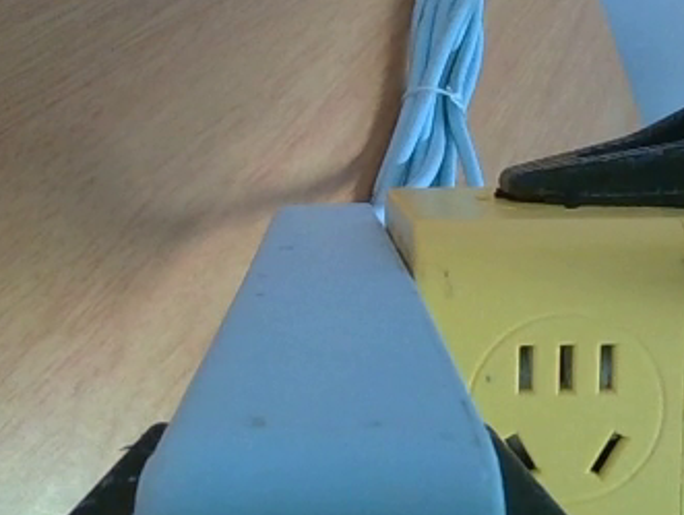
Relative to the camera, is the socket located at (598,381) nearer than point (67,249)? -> yes
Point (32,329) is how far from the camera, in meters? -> 0.212 meters
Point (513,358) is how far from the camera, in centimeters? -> 12.8 centimeters
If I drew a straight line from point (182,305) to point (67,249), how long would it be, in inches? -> 1.8 inches
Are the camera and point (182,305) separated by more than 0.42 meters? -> no
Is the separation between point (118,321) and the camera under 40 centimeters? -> yes
